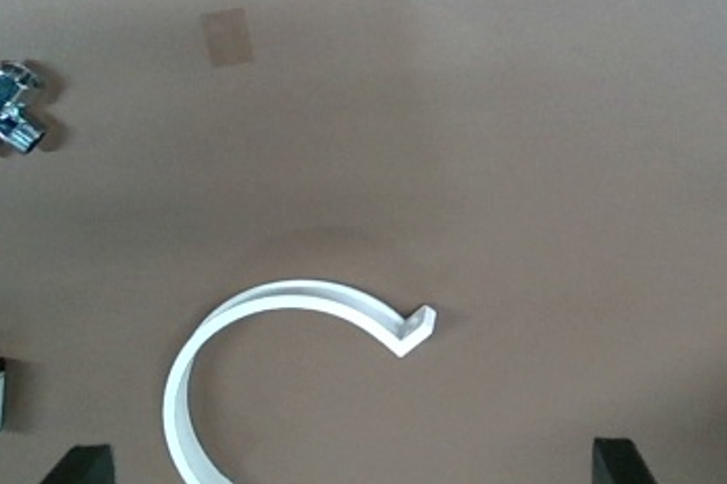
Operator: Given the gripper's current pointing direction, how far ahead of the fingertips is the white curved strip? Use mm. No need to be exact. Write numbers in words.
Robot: Two hundred ninety millimetres
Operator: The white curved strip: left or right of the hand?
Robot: Left
